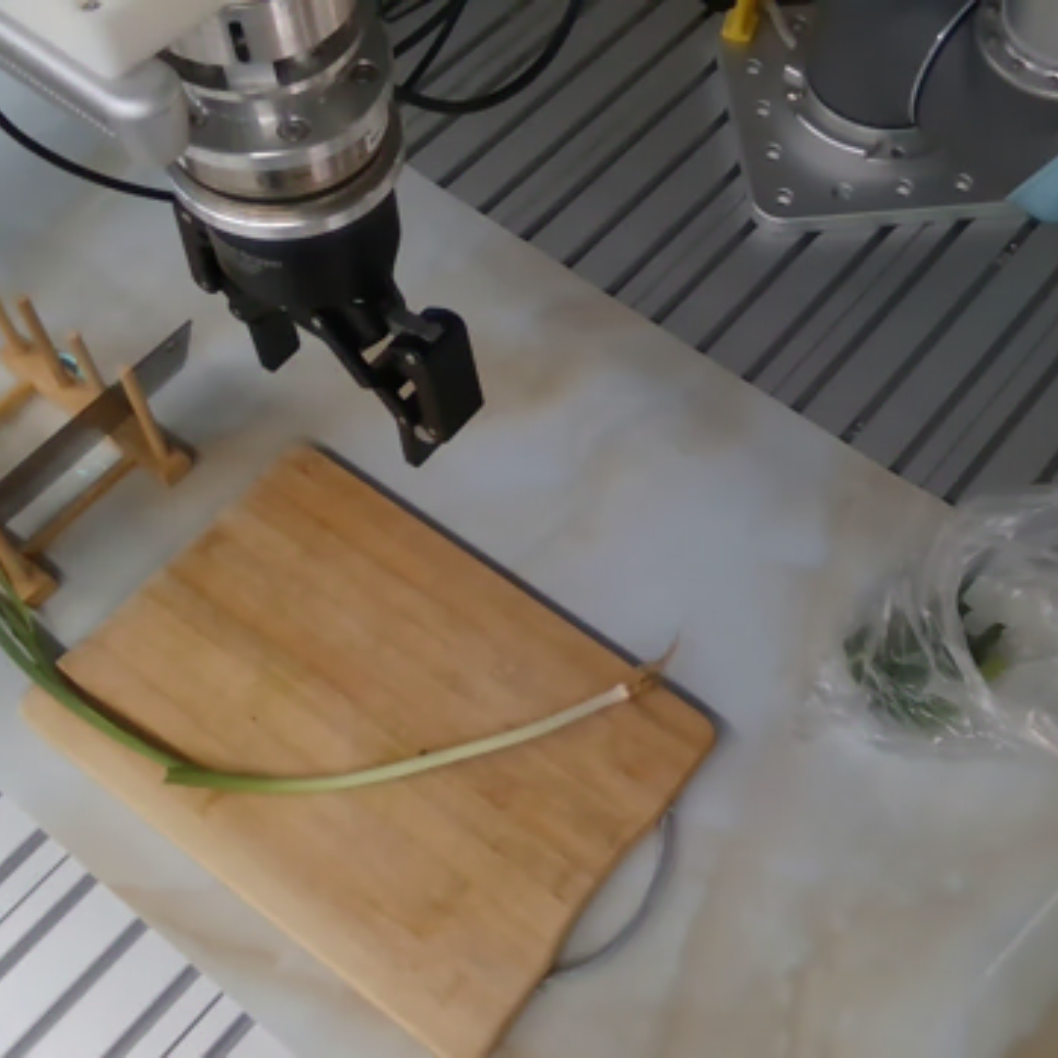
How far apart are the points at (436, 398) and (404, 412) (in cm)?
3.2
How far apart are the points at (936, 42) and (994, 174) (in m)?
0.095
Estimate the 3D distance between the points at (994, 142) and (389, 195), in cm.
51.1
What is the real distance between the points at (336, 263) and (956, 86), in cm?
53.8
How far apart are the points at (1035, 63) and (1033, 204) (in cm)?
10.1
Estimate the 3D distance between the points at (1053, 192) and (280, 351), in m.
0.513
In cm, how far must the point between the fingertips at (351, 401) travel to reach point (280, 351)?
4.4
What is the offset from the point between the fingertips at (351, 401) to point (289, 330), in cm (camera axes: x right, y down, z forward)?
-3.0, -3.4, 0.4
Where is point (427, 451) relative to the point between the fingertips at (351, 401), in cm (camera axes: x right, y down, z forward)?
4.1, 2.6, -3.3
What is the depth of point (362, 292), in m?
0.537
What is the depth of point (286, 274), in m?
0.515
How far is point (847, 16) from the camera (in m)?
0.930
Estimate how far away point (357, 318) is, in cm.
55.1
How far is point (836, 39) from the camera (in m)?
0.952
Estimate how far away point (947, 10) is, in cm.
89.3
